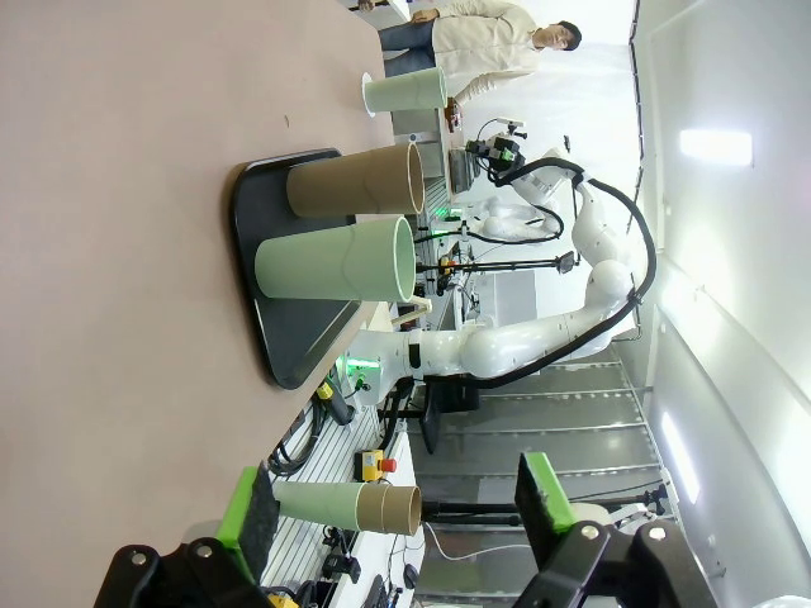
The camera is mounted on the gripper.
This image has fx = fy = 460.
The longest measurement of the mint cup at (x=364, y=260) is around 16.8 cm.
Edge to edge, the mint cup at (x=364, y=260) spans 6.9 cm.
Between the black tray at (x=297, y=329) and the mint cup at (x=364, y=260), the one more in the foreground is the mint cup.
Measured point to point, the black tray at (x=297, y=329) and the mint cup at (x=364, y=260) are 22.0 cm apart.
